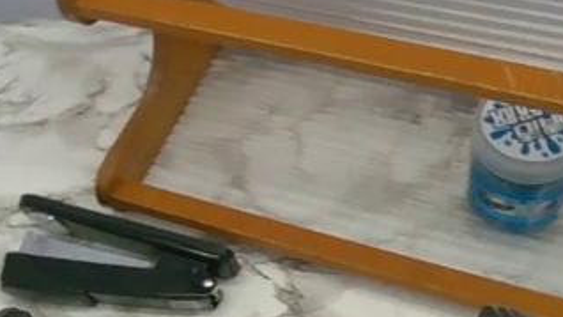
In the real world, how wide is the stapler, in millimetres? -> 54 mm.
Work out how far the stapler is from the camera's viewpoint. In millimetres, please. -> 492 mm.
